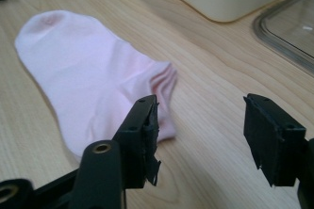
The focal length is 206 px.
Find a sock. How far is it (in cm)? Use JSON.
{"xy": [93, 82], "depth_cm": 17.3}
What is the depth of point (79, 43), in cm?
19.8
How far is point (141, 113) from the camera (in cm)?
8.3
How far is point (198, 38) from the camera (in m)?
0.21
